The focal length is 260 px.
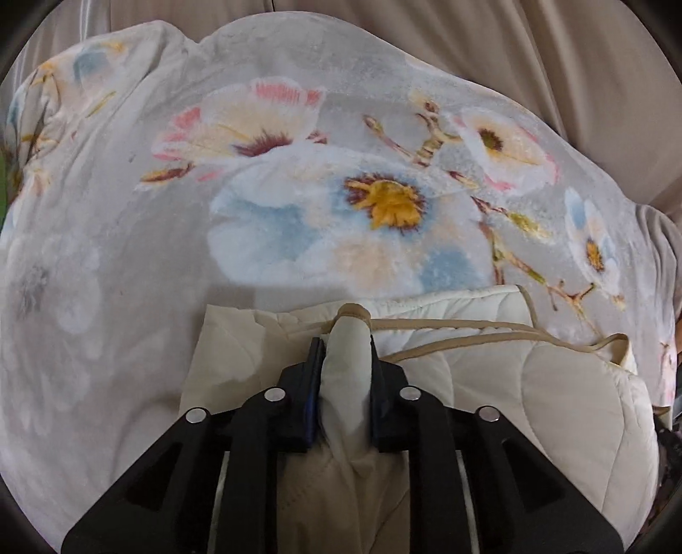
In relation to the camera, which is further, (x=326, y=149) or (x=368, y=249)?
(x=326, y=149)

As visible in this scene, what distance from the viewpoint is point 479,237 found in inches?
7.88

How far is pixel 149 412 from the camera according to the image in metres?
0.100

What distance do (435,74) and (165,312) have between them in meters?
0.477

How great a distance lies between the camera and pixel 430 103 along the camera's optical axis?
27.1cm

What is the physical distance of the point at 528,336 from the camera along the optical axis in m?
0.149

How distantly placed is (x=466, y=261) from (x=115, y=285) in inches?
9.99

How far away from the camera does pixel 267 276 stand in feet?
0.502

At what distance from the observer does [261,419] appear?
66 mm

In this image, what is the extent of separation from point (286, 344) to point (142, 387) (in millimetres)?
89

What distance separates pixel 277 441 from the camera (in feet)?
0.209

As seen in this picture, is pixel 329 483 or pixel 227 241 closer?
pixel 329 483

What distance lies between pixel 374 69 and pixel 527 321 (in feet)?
1.223

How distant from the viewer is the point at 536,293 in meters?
0.185

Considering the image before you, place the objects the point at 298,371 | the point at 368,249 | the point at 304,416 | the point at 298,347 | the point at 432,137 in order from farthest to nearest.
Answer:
the point at 432,137 → the point at 368,249 → the point at 298,347 → the point at 298,371 → the point at 304,416

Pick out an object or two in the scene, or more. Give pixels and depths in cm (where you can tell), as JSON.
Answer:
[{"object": "cream quilted cover", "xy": [576, 409]}, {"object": "floral blanket", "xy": [171, 256], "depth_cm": 14.6}]

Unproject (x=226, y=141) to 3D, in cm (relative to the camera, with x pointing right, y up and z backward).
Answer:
(-10.8, 12.9, -20.7)

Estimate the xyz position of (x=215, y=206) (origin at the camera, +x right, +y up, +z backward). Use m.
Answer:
(-0.091, 0.053, -0.171)
